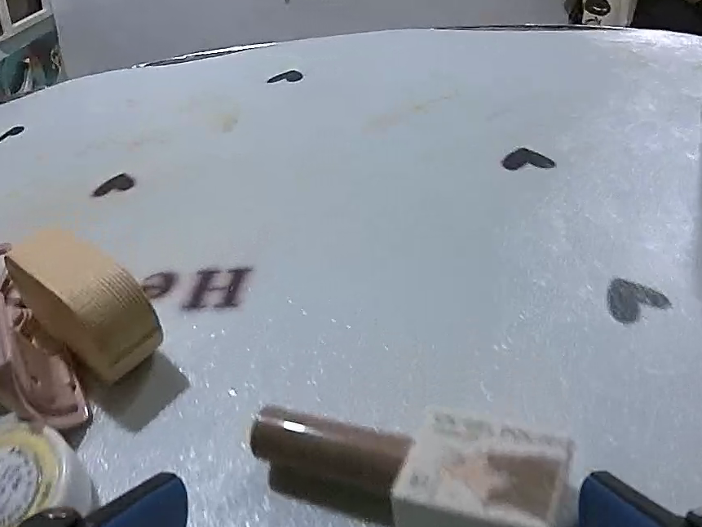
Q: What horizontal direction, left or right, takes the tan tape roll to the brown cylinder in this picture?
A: right
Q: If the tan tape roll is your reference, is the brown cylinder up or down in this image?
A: down
